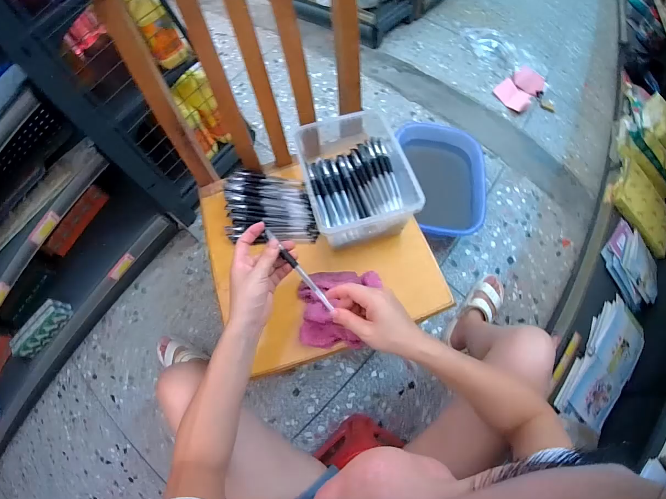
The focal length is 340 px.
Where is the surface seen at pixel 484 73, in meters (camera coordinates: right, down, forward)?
(0.650, -0.713, 1.160)

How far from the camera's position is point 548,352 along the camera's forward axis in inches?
15.55

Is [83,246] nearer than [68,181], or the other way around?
[68,181]

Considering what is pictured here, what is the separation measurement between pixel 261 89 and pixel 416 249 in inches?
14.04

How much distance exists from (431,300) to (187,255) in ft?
2.424

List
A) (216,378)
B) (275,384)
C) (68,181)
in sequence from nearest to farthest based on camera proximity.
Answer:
(216,378), (68,181), (275,384)

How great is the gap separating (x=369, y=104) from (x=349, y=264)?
777mm

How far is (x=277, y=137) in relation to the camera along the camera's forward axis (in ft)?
1.736

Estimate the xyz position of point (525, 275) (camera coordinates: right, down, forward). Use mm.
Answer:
(603, 85, 927)

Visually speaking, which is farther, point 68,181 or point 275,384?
point 275,384

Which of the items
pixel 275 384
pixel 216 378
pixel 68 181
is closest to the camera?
pixel 216 378

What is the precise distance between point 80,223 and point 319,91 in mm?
950

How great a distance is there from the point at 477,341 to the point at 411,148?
0.647 m

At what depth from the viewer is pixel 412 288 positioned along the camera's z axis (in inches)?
21.06

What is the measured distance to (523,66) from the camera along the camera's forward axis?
3.791ft

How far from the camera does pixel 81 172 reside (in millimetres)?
573

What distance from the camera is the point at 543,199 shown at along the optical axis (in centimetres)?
98.8

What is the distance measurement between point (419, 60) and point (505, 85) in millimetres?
374

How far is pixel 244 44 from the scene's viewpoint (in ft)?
1.281

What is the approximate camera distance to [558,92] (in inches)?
42.82

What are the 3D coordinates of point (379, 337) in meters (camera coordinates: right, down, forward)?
(0.056, 0.105, 0.388)

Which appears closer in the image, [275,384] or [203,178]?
[203,178]

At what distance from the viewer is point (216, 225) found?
0.574 metres
